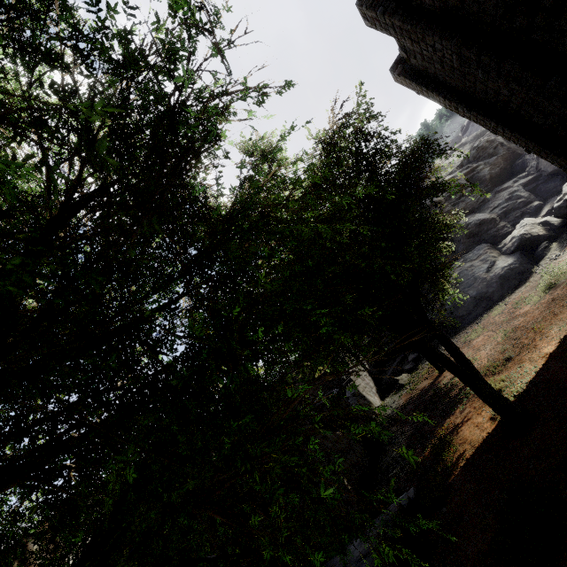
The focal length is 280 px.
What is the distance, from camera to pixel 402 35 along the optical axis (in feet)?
33.4

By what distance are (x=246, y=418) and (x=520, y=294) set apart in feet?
65.0

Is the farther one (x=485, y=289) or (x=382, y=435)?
(x=485, y=289)

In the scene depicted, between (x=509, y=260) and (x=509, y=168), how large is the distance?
11970mm

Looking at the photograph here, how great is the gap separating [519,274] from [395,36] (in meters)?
15.3

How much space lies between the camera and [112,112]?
69.3 inches

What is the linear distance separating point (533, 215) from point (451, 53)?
17.3m

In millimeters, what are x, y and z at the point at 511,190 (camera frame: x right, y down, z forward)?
(17791, -7220, 22109)

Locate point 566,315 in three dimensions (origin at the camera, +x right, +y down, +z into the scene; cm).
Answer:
(1038, 119, 1040)

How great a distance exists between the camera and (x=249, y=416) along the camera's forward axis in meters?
1.77

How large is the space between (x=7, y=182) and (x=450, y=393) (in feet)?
51.0

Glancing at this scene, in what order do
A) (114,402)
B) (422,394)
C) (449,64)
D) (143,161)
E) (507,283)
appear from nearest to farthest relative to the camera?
(114,402) → (143,161) → (449,64) → (422,394) → (507,283)

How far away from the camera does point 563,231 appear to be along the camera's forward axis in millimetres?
17438

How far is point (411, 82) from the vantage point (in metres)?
14.0

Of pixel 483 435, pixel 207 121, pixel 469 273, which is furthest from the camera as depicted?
pixel 469 273

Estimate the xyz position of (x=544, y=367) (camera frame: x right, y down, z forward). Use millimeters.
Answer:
(8340, 2676, 9062)

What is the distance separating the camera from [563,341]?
9.34 metres

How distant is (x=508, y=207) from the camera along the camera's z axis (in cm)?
2158

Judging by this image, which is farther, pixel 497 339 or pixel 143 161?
pixel 497 339

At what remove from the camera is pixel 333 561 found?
281 inches

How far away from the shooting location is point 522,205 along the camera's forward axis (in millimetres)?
21359

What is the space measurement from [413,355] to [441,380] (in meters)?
7.74
